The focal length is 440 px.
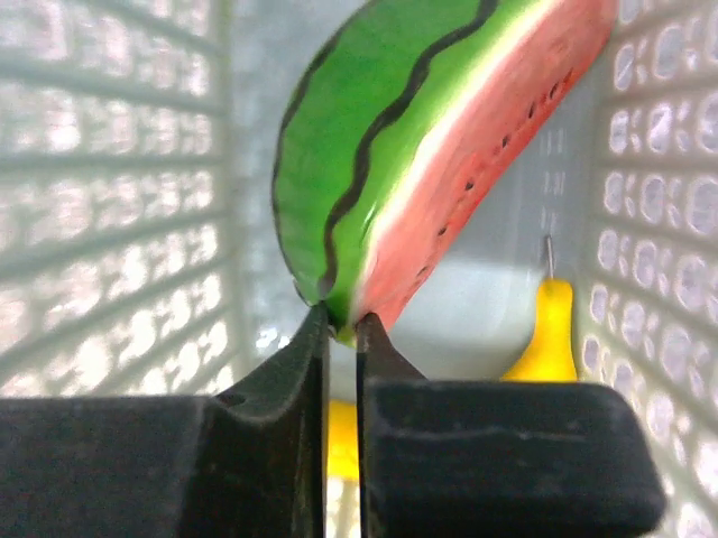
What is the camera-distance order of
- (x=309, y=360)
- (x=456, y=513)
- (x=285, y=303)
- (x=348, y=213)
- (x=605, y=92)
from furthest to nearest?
(x=285, y=303)
(x=605, y=92)
(x=348, y=213)
(x=309, y=360)
(x=456, y=513)

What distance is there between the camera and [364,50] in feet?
0.373

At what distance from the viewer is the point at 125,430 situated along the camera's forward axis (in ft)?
0.102

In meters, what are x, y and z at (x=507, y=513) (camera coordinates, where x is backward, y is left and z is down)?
(-0.030, -0.010, 0.017)

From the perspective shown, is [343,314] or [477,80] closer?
[477,80]

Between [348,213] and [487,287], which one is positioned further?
[487,287]

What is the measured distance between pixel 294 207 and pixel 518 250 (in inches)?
4.50

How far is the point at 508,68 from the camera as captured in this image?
0.110 m

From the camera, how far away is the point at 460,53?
4.07 inches

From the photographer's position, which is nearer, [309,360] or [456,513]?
[456,513]

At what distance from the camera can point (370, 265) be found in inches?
4.64

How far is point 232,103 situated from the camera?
0.196 meters

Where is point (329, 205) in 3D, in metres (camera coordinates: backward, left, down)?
(-0.118, 0.010, -0.016)

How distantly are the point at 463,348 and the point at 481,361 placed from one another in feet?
0.037

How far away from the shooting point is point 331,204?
0.118 metres

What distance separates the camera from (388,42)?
0.363 ft

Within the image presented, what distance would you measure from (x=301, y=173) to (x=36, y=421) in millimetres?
101

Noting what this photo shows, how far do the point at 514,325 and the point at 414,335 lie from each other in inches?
1.87

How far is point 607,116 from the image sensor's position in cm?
18.3

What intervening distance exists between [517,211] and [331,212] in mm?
109

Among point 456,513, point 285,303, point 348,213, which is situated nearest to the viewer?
point 456,513

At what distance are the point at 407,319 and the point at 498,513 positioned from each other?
18.2cm

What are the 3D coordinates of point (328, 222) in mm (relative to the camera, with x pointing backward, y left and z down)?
(-120, 11, -12)
